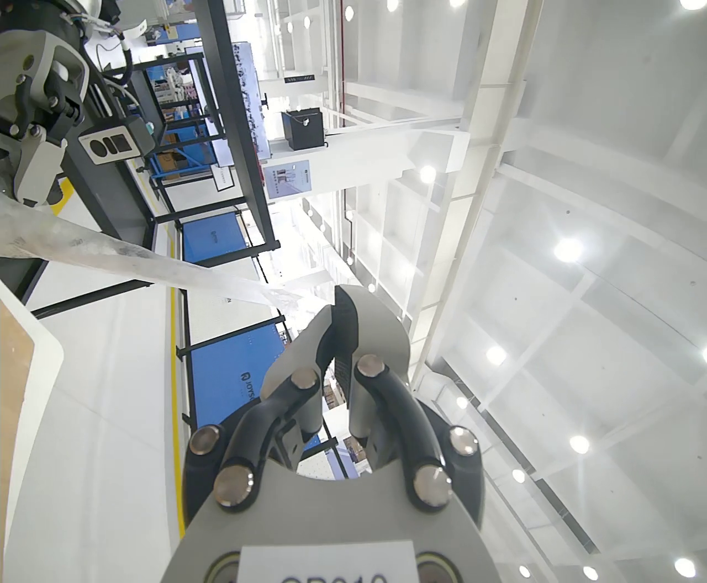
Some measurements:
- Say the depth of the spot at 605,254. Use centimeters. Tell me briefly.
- The spot at 605,254 has a depth from the camera of 223.2 centimeters.
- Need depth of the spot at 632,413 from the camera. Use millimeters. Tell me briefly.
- Along the camera's viewing axis, the spot at 632,413 is 2346 millimeters out.
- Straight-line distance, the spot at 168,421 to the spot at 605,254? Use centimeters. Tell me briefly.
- Measured in 3D, the distance from the spot at 168,421 to the spot at 605,254 is 392.5 centimeters.
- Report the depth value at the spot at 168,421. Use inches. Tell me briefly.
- The camera sees the spot at 168,421 at a depth of 79.2 inches.
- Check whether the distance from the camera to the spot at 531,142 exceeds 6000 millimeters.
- nope
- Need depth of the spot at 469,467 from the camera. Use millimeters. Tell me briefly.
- Measured from the camera, the spot at 469,467 is 66 millimeters away.
